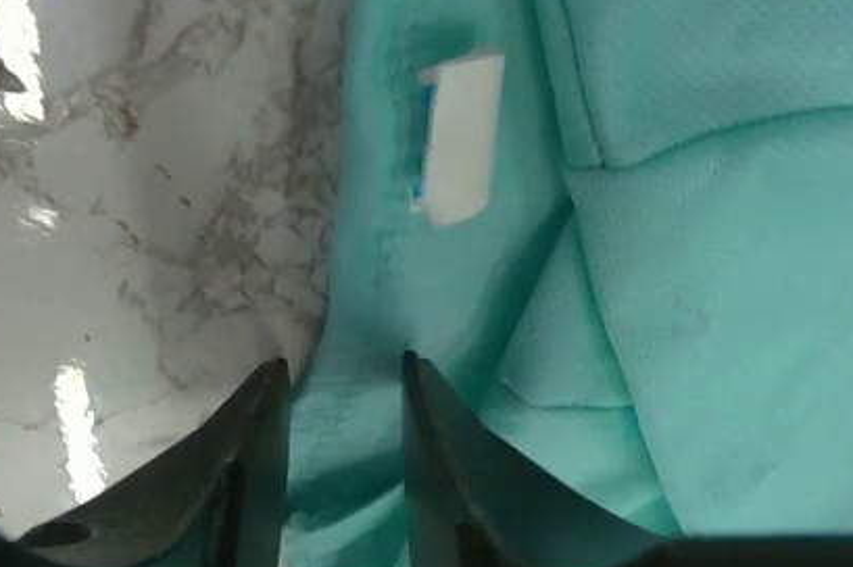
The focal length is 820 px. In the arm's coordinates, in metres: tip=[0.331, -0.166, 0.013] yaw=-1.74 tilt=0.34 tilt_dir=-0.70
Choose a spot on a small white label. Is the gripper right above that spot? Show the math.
Small white label: at (459, 140)
Going straight down, the gripper lands at: (339, 374)
Gap right in the picture ≈ 0.018 m
Gap up in the picture ≈ 0.048 m
Picture right, in the arm's axes = (cos(yaw), sin(yaw)) = (cos(-1.74), sin(-1.74)) = (-0.168, -0.986)
Picture up, in the arm's axes = (-sin(yaw), cos(yaw)) = (0.986, -0.168)
Move = gap right · picture right + gap up · picture up = 0.018 · (-0.168, -0.986) + 0.048 · (0.986, -0.168) = (0.044, -0.026) m
New position = tip + move = (0.331, -0.166) + (0.044, -0.026) = (0.375, -0.192) m
Distance to move = √(0.044² + (-0.026)²) = 0.051 m
Lined up (within 0.02 m)? 0.051 ≥ 0.02, so no
